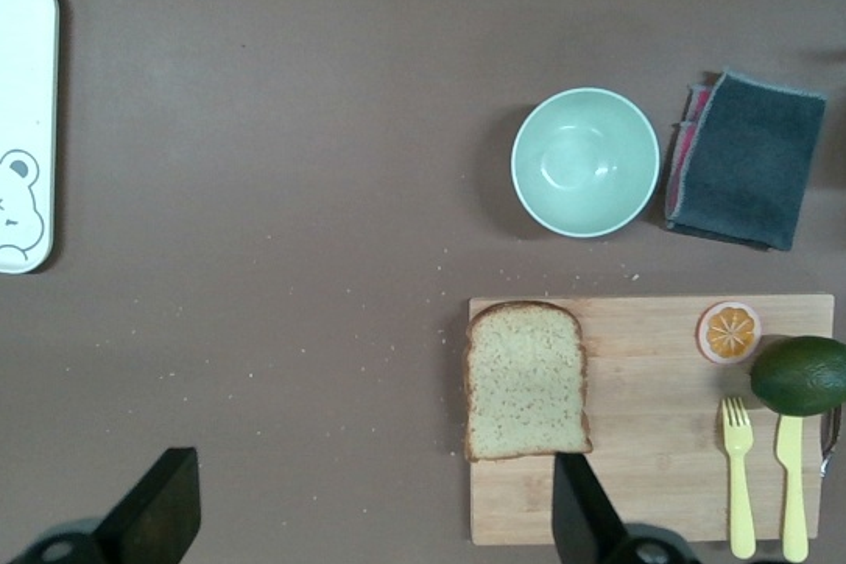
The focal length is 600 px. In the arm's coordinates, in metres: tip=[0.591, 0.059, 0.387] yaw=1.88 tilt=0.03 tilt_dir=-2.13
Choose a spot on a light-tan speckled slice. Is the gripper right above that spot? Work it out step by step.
Light-tan speckled slice: at (525, 380)
Where the gripper would land: (412, 271)
Gap right in the image ≈ 0.099 m
Gap up in the image ≈ -0.094 m
Image right, in the arm's axes = (cos(yaw), sin(yaw)) = (cos(1.88), sin(1.88)) = (-0.304, 0.953)
Image up, in the arm's axes = (-sin(yaw), cos(yaw)) = (-0.953, -0.304)
Move = gap right × image right + gap up × image up = 0.099 × (-0.304, 0.953) + (-0.094) × (-0.953, -0.304) = (0.059, 0.123) m
Target = tip + move = (0.591, 0.059) + (0.059, 0.123) = (0.650, 0.182) m
Distance to move = √(0.059² + 0.123²) = 0.136 m
Lined up (within 0.02 m)? 0.136 ≥ 0.02, so no
